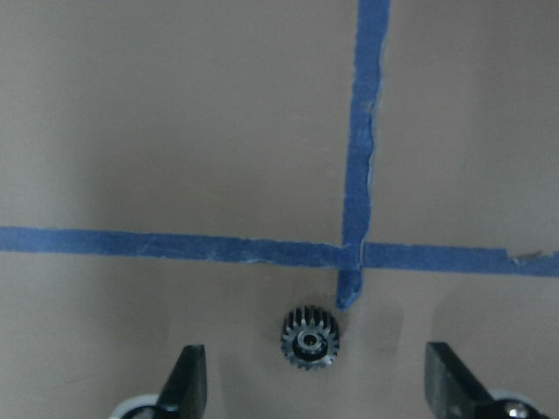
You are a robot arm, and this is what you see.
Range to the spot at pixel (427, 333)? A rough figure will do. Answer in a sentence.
In this image, the depth of the spot at pixel (427, 333) is roughly 16 cm.
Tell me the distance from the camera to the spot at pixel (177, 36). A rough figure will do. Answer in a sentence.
Seen from the camera, the spot at pixel (177, 36) lies at a depth of 13 cm.
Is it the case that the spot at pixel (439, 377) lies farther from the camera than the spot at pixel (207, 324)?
no
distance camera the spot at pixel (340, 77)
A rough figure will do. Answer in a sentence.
The estimated depth of the spot at pixel (340, 77) from the camera is 13 cm.
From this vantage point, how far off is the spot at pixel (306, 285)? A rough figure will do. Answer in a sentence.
The spot at pixel (306, 285) has a depth from the camera of 15 cm.
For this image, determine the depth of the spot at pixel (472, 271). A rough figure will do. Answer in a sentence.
Seen from the camera, the spot at pixel (472, 271) lies at a depth of 15 cm.
